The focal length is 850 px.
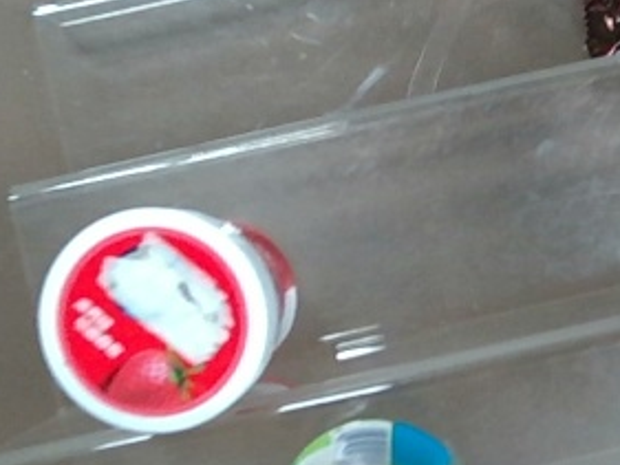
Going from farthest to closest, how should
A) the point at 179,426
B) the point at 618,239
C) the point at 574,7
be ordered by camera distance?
the point at 574,7 → the point at 618,239 → the point at 179,426

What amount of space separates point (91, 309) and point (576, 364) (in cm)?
12.6

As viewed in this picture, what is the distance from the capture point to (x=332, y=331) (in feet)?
1.00

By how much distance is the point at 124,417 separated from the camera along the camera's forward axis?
209 mm

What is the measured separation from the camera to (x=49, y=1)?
1.273 feet

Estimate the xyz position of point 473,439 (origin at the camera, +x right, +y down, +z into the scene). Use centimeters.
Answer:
(4.4, 5.6, 22.5)

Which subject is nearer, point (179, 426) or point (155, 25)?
point (179, 426)

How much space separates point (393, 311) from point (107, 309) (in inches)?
4.82

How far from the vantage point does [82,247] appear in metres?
0.21

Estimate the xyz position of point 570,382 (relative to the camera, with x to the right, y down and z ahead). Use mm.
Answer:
(71, 41, 224)

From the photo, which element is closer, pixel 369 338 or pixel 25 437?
pixel 369 338

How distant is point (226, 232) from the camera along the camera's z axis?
0.21 meters

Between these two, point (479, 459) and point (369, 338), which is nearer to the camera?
point (479, 459)

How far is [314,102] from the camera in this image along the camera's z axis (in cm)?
37.6

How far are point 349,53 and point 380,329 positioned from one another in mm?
134

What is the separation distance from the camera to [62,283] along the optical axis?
0.684 feet

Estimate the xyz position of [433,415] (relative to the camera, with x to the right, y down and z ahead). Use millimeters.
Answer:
(34, 50, 227)

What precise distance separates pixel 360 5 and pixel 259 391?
0.20 meters

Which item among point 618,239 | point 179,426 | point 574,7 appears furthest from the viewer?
point 574,7

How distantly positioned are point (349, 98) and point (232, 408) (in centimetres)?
18.4

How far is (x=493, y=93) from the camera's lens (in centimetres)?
29.1

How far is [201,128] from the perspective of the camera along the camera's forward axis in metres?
0.38

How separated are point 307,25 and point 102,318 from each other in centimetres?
20.8
